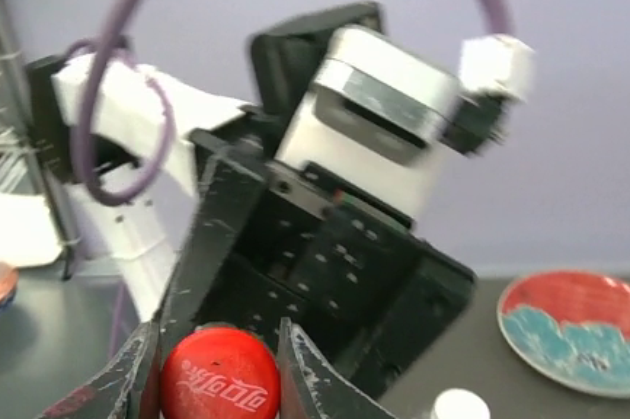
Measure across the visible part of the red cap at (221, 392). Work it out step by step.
Real span: about 2.0 cm
Endpoints: (160, 392), (280, 392)
Span in pixels = 280 - 160 = 120 px
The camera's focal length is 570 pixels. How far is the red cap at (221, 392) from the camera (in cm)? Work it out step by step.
Distance from the camera = focal length * real span / span in pixels = 570 * 2.0 / 120 = 9.5 cm
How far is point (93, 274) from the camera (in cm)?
94.4
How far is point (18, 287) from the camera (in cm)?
93.6
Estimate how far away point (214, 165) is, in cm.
21.0
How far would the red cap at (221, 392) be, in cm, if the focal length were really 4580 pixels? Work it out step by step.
Distance from the camera = focal length * real span / span in pixels = 4580 * 2.0 / 120 = 76.3 cm
